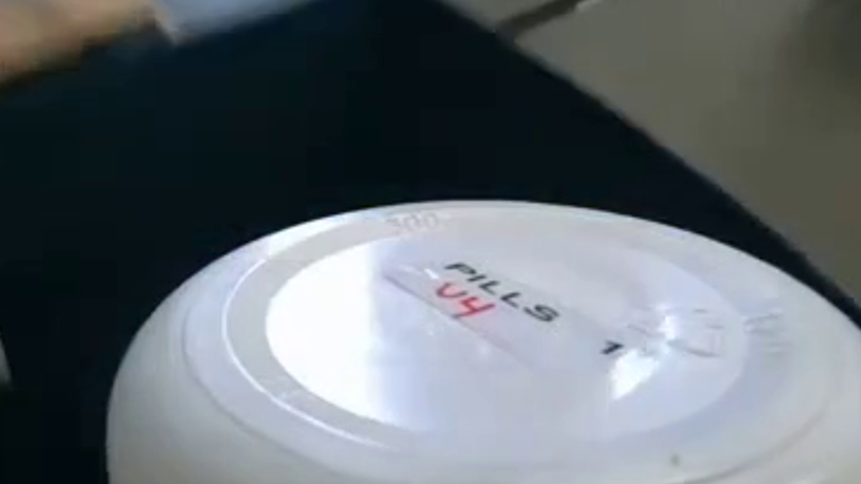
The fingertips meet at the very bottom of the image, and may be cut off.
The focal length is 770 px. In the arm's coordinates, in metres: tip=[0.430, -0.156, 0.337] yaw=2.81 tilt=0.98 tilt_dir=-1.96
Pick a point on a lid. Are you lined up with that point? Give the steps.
Lid: at (515, 369)
Going straight down, the gripper lands at: (489, 474)
Gap right in the picture ≈ -0.006 m (measured in the arm's xy plane; from this camera angle, the point appears right of the landing spot)
Gap up in the picture ≈ -0.011 m (measured in the arm's xy plane; from this camera angle, the point appears above the landing spot)
Picture right, in the arm's axes = (cos(yaw), sin(yaw)) = (cos(2.81), sin(2.81)) = (-0.946, 0.326)
Picture up, in the arm's axes = (-sin(yaw), cos(yaw)) = (-0.326, -0.946)
Move = gap right * picture right + gap up * picture up = -0.006 * (-0.946, 0.326) + (-0.011) * (-0.326, -0.946) = (0.009, 0.008) m
Goal = tip + move = (0.430, -0.156) + (0.009, 0.008) = (0.439, -0.148) m
Length of the move = sqrt(0.009^2 + 0.008^2) = 0.012 m
Lined up (within 0.02 m)? 0.012 < 0.02, so yes
